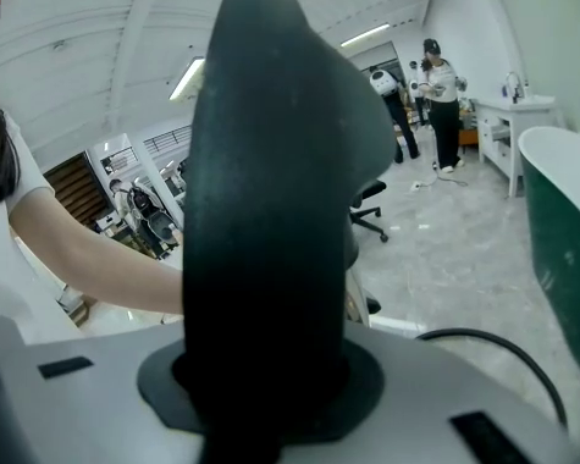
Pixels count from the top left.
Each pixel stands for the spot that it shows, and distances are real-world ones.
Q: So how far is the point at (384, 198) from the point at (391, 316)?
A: Best guess: 4.5 feet.
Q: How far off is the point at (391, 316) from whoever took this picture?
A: Roughly 3.0 feet from the viewpoint.
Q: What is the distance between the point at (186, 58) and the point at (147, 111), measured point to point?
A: 5.1 feet or so.
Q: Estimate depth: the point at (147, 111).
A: Estimated at 8.6 feet.
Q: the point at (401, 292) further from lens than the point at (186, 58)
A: No
